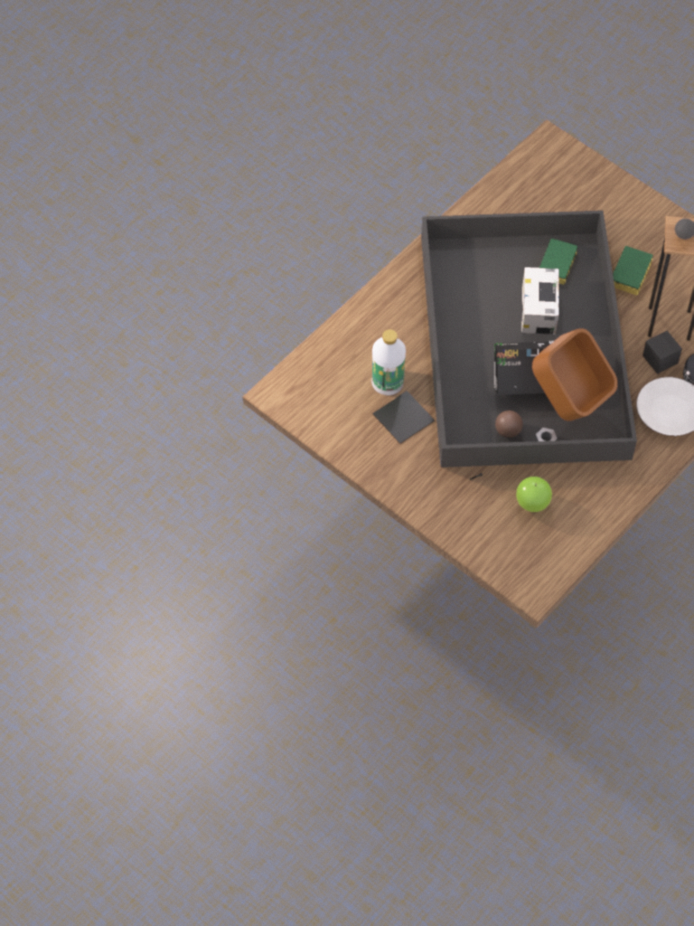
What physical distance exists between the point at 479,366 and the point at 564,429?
235mm

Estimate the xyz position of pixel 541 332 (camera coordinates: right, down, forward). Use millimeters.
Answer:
(421, -282, 4270)

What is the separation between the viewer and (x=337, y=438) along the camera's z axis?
13.577 ft

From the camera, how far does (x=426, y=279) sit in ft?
14.052

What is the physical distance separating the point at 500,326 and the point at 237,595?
93.2 cm

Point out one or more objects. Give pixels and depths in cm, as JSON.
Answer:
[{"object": "sponge", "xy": [559, 258], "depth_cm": 435.0}, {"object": "ball", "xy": [684, 229], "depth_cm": 399.3}]

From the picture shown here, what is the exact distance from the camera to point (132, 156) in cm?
536.3

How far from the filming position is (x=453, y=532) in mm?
4023

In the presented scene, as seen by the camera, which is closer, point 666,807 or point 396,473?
point 396,473

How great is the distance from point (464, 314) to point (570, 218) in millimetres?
329

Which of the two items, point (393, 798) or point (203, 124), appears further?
point (203, 124)

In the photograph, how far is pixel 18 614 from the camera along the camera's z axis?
464.2 cm

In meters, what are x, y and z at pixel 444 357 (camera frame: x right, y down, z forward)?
(0.208, -0.226, 4.242)

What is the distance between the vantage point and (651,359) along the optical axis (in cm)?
422.0

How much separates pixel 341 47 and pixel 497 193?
4.203ft

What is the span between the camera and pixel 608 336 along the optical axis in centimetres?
427.3

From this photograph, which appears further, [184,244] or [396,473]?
[184,244]

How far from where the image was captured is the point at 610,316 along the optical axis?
4.270 meters
